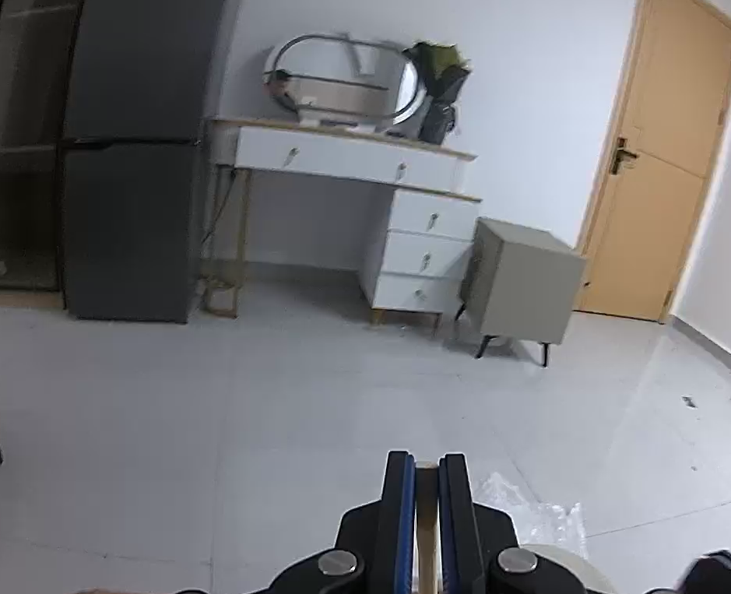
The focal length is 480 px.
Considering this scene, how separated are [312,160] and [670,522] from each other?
5.095 feet

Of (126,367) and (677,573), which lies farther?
(126,367)

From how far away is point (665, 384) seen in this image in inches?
72.62

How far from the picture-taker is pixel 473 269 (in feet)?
6.082

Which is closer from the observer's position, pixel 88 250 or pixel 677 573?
pixel 677 573

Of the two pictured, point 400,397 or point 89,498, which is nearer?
point 89,498

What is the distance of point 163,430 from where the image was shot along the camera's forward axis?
1.105 meters

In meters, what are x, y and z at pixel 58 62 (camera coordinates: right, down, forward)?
(-1.068, -0.826, 1.255)

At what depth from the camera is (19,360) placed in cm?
122.9

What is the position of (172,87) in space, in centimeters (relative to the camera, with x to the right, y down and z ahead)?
(-61.1, -66.0, 131.4)

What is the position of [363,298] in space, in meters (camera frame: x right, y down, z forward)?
(-0.007, 0.007, 2.154)

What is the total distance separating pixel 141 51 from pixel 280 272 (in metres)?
1.197

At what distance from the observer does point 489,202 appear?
221.1cm

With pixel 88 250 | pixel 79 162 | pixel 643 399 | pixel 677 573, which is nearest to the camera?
pixel 677 573

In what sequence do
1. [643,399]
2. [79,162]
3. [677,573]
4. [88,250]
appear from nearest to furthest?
[677,573]
[79,162]
[88,250]
[643,399]

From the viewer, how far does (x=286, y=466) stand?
42.24 inches

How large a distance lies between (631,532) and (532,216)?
167.3cm

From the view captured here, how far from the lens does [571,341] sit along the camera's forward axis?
2127mm

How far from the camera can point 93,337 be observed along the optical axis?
144.9 cm

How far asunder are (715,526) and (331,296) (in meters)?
1.723

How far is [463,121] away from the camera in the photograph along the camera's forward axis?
2.036 metres

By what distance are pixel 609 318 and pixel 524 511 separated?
1.989 meters

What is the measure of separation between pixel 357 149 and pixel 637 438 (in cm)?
136.7
